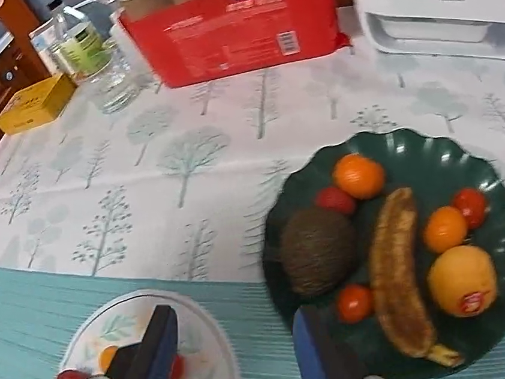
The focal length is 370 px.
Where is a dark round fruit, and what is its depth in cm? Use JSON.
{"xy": [317, 250], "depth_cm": 27.3}
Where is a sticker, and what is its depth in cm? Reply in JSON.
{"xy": [472, 301], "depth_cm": 21.7}
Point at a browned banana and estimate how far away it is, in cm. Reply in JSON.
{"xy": [399, 274], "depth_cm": 25.3}
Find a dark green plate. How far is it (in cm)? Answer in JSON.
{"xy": [412, 155], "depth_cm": 32.9}
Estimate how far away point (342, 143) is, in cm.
35.6
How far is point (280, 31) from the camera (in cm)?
44.6
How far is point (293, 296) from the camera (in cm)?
29.3
